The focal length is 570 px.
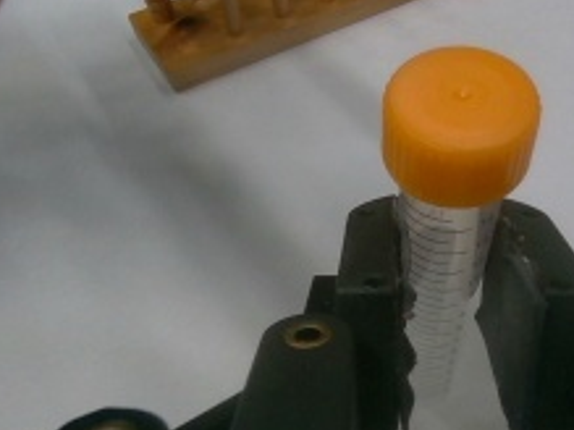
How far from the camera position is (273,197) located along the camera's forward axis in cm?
27.2

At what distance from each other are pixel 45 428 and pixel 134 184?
0.379ft

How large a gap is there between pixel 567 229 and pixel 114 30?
0.295 metres

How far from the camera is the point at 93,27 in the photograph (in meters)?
0.381

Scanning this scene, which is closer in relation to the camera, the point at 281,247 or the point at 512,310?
the point at 512,310

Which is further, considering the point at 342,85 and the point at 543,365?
the point at 342,85

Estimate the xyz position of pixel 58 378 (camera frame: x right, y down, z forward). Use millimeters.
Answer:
(-84, 62, 230)

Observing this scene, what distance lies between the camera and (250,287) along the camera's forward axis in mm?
243

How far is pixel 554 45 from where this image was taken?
1.037 feet

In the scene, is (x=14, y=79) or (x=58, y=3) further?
(x=58, y=3)

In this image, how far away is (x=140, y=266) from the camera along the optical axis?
0.847 ft

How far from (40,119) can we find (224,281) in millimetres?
154

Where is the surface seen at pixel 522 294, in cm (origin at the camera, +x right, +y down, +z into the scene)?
(3.3, 1.1, 7.5)

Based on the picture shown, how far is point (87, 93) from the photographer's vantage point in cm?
34.0

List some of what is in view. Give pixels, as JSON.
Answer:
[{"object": "tube", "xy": [449, 218]}]

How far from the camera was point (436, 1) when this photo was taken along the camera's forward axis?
358mm

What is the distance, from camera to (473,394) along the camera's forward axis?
0.651 feet

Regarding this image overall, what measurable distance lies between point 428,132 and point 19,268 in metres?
0.242
